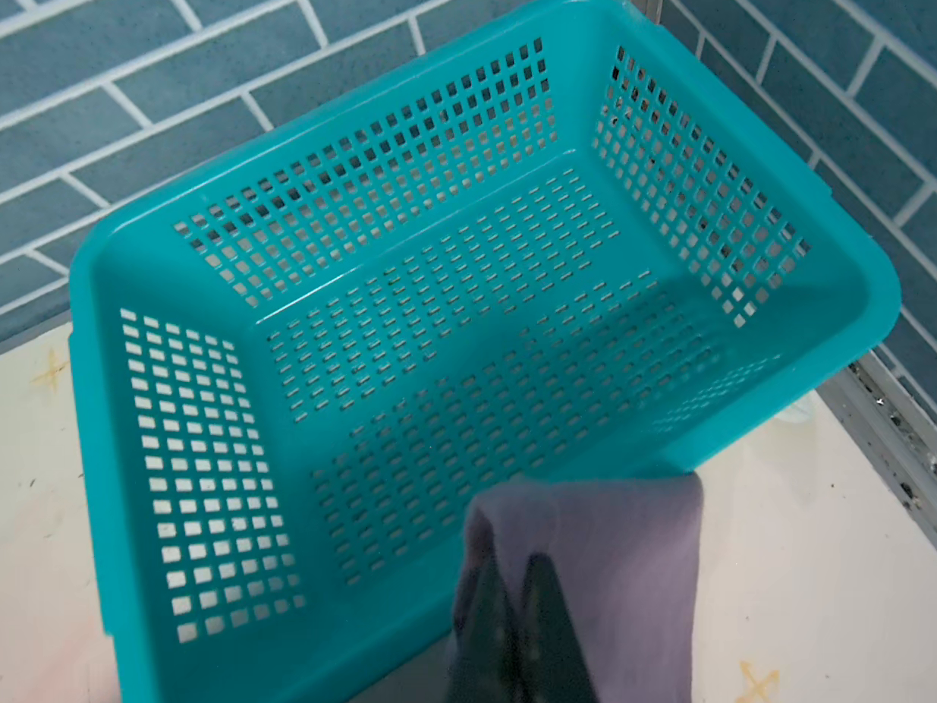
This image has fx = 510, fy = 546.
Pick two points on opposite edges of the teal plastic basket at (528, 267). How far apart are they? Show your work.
Actual size ≈ 36.1 cm
Edges: (94, 547), (749, 111)
Apparent size = √((749 - 94)² + (547 - 111)²) = 787 px
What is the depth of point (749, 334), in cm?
30.3
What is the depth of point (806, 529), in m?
0.283
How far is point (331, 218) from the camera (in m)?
0.348
